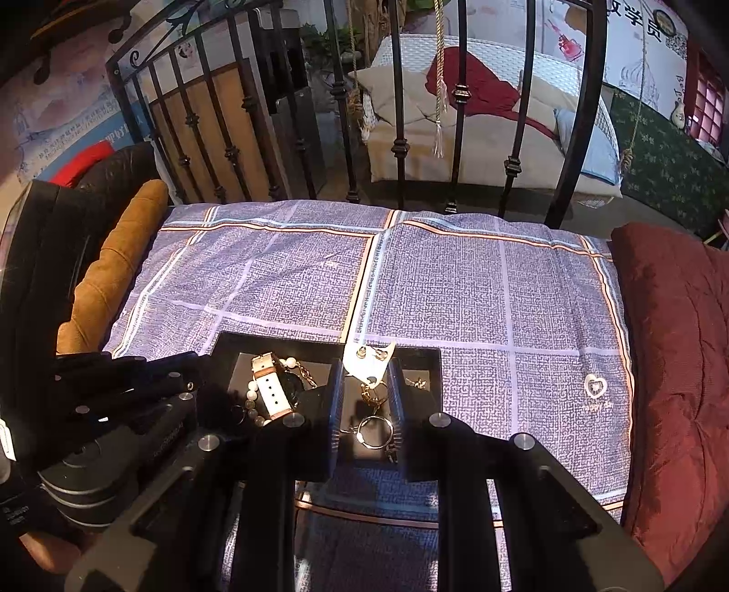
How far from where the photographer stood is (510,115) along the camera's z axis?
0.912m

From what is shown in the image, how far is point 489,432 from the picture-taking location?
0.196 meters

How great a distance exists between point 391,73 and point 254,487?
1267 mm

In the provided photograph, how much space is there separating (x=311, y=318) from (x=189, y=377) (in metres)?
0.158

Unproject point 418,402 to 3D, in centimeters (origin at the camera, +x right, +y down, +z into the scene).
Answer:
(1.9, 3.8, 9.1)

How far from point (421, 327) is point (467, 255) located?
4.45 inches

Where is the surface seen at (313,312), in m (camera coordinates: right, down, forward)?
(-0.052, 0.019, 0.291)

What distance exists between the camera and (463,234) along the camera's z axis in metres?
0.340

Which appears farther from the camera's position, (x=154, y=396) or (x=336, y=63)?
(x=336, y=63)

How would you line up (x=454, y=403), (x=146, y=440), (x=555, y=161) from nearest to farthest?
1. (x=146, y=440)
2. (x=454, y=403)
3. (x=555, y=161)

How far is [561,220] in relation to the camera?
1.539 ft

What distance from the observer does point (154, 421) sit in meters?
0.078

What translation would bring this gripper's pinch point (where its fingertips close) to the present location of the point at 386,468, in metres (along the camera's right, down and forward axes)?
(0.017, 0.102, 0.061)

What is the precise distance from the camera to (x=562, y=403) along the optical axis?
19.8cm

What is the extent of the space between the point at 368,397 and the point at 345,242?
0.198 meters

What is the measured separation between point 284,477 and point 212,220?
46.3cm

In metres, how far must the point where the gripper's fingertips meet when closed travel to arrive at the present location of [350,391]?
0.118

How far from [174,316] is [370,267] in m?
0.254

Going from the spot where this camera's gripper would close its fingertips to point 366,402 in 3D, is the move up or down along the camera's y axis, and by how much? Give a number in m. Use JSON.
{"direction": "down", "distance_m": 0.056}

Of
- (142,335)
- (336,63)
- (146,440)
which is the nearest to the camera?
(146,440)

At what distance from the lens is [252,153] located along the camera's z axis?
617 mm

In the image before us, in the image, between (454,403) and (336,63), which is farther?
(336,63)

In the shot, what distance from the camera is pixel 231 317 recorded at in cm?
29.0

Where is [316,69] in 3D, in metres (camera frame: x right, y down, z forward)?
(-0.293, -1.406, 1.323)

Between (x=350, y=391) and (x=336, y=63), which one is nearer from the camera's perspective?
(x=350, y=391)

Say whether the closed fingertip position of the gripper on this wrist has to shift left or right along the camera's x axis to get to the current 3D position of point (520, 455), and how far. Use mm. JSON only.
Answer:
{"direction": "right", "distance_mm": 43}

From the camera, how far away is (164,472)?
0.049m
